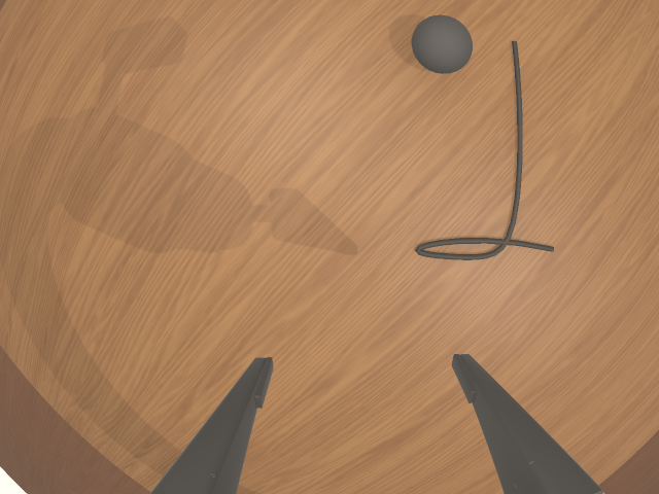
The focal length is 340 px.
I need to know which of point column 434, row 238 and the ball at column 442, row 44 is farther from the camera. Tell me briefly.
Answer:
Point column 434, row 238 is further away.
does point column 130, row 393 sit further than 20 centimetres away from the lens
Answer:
Yes
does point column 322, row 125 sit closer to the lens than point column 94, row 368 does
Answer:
Yes
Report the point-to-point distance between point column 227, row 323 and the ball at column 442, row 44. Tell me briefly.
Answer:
They're about 25.0 centimetres apart.
